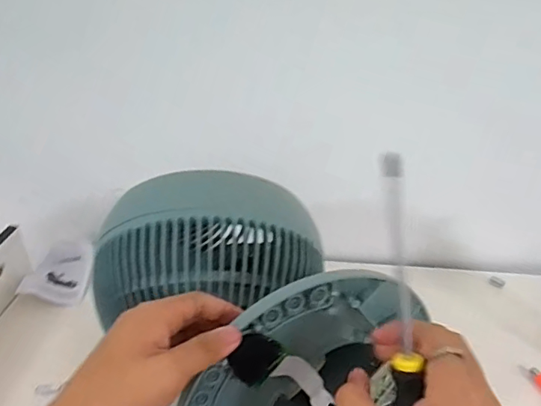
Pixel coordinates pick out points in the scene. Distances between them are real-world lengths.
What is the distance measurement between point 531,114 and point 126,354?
828 millimetres

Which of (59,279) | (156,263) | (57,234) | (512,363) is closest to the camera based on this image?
(156,263)

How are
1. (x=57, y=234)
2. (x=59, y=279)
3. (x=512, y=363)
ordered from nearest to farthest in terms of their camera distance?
(x=512, y=363)
(x=59, y=279)
(x=57, y=234)

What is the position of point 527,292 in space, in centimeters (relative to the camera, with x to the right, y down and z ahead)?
(35.7, 12.7, 72.0)

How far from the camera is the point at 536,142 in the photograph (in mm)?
894

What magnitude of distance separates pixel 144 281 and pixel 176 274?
33 mm

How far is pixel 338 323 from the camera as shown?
43.5 cm

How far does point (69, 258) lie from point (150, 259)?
15.89 inches

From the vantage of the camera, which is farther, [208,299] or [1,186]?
[1,186]

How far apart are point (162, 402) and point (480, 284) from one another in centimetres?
58.0

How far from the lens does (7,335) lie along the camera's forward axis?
66.2 centimetres

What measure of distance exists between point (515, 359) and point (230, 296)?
1.302 ft

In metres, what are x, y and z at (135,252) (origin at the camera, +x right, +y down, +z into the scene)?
(-0.126, 0.047, 0.464)

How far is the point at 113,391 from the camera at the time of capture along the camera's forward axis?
0.974ft

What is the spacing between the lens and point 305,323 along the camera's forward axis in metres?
0.428

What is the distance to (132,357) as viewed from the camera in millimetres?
309

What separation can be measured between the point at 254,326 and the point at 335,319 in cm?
9.8

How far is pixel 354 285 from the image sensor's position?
412mm

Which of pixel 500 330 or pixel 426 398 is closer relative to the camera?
pixel 426 398

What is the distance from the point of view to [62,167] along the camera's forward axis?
34.36 inches

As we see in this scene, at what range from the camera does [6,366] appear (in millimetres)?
622

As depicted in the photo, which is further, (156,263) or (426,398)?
(156,263)

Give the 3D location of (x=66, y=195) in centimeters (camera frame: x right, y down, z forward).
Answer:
(-36.7, -1.1, 89.3)
